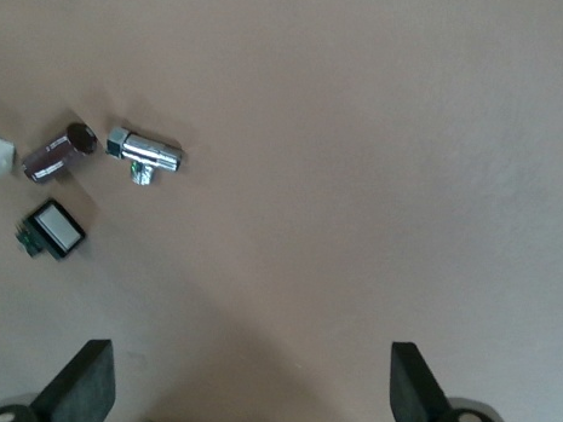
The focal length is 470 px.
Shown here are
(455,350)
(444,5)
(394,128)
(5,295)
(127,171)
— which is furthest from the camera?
(5,295)

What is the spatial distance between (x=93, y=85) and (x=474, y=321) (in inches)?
15.05

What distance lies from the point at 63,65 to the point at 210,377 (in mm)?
353

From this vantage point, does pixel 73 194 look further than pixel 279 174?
Yes

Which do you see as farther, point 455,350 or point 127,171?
point 455,350

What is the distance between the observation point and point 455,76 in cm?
31.8

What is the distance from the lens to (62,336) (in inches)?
21.02

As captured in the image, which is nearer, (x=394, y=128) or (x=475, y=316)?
(x=394, y=128)

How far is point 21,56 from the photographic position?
36.5cm

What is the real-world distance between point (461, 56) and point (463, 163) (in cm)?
8.1

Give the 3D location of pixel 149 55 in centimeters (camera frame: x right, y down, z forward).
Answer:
(-9.9, -11.8, 34.7)

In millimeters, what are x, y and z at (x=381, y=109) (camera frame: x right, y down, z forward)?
(73, -74, 339)

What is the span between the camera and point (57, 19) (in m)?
0.34

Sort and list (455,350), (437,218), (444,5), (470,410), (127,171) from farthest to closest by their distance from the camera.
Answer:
1. (455,350)
2. (127,171)
3. (437,218)
4. (444,5)
5. (470,410)

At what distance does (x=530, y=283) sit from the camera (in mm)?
393

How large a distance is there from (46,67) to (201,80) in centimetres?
12.9

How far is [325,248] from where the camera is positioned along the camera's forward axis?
16.16 inches

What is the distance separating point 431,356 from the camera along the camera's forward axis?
453 mm

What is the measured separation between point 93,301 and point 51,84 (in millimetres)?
233

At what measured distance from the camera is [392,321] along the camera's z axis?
440 millimetres

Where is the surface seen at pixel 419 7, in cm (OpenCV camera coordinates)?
(9.0, -13.3, 30.0)

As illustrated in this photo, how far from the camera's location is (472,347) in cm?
44.0

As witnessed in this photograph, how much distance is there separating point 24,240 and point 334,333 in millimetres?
309
